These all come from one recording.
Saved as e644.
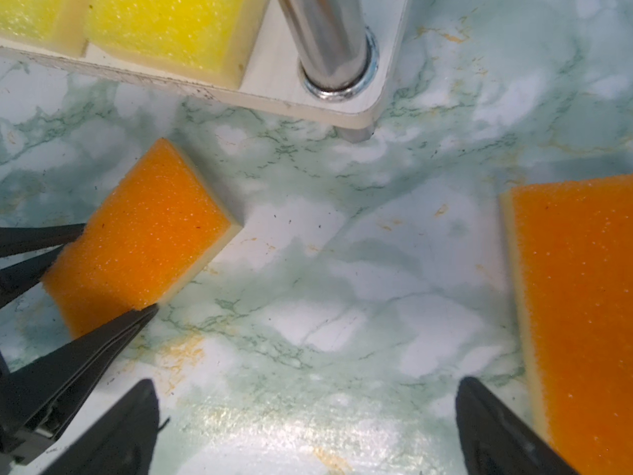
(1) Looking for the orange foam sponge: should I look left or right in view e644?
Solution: Left.
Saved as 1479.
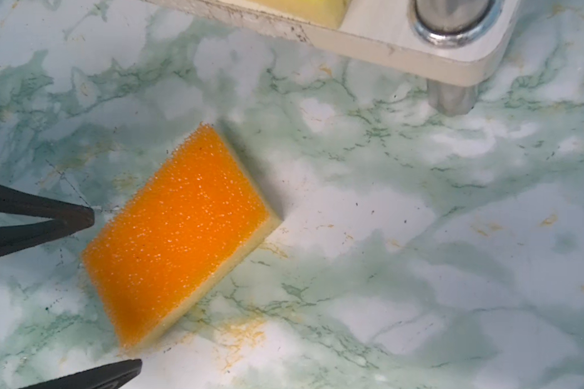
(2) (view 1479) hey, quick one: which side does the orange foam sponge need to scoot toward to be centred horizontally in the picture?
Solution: Right.
